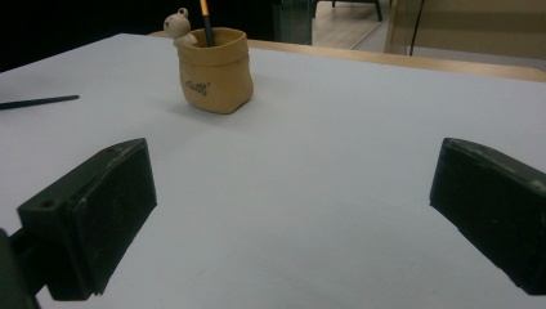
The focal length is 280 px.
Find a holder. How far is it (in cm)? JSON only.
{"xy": [215, 71], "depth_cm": 29.0}
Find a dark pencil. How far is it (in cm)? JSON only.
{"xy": [39, 101], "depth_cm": 38.4}
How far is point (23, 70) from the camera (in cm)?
50.5
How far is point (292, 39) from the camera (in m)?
1.94
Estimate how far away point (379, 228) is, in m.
0.18
